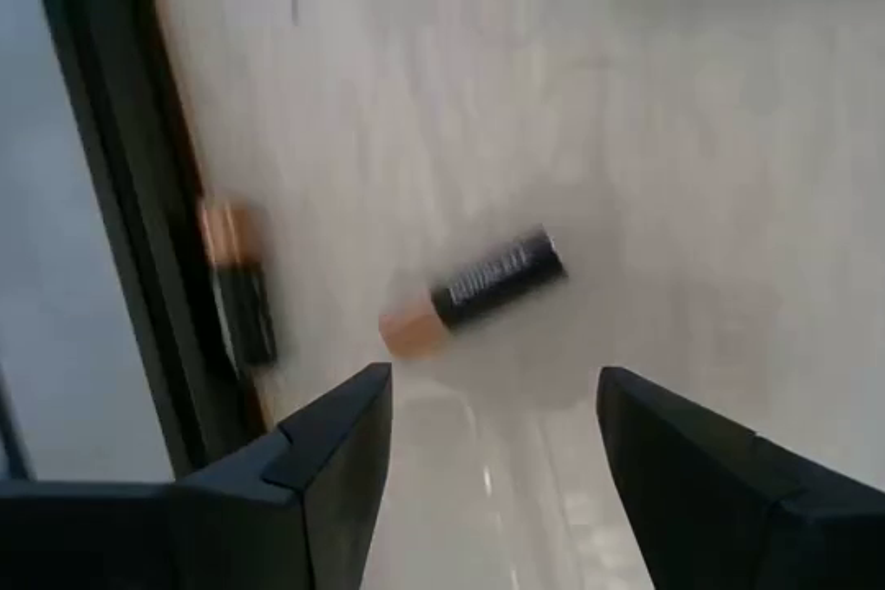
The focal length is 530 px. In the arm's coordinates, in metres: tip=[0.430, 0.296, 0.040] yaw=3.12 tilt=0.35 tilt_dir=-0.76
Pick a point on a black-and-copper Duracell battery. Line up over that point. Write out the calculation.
Black-and-copper Duracell battery: at (520, 267)
Going straight down, the gripper lands at: (508, 356)
Error right in the picture: about 0.003 m
Error up in the picture: about 0.025 m
Picture right, in the arm's axes = (cos(yaw), sin(yaw)) = (cos(3.12), sin(3.12)) = (-1.000, 0.022)
Picture up, in the arm's axes = (-sin(yaw), cos(yaw)) = (-0.022, -1.000)
Move = error right * picture right + error up * picture up = 0.003 * (-1.000, 0.022) + 0.025 * (-0.022, -1.000) = (-0.004, -0.025) m
Goal = tip + move = (0.430, 0.296) + (-0.004, -0.025) = (0.426, 0.271) m
Distance to move = sqrt((-0.004)^2 + (-0.025)^2) = 0.025 m
Lined up to begin with (within 0.02 m)? 0.025 >= 0.02, so no
